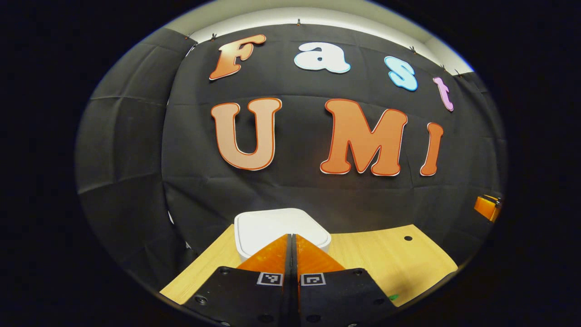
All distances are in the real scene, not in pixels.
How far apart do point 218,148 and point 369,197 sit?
0.723 m

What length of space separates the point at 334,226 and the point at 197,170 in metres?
0.754

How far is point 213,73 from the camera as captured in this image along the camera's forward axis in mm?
479

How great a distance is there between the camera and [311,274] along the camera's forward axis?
0.222 feet

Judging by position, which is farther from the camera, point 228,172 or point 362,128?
point 228,172

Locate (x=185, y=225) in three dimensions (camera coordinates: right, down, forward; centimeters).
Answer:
(-62.9, 38.7, 63.6)

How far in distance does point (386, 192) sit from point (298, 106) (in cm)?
57.0

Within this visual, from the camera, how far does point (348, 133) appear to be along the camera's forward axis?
1.613 feet

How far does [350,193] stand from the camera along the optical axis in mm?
582

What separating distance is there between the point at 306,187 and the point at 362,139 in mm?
310

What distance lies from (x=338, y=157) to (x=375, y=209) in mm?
368

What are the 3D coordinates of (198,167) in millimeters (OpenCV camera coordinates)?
(-441, -3, 588)

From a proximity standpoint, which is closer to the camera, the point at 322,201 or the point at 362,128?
the point at 362,128

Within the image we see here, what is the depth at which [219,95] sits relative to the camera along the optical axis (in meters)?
0.509

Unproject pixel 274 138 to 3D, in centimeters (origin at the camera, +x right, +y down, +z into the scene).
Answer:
(-6.2, -12.5, 53.0)

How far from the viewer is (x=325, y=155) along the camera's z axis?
0.531m

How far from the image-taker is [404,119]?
444 mm

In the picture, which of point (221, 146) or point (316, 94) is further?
point (221, 146)

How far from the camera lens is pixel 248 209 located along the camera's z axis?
0.681 meters

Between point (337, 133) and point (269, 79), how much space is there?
1.175 ft

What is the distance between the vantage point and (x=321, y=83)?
46.5 centimetres
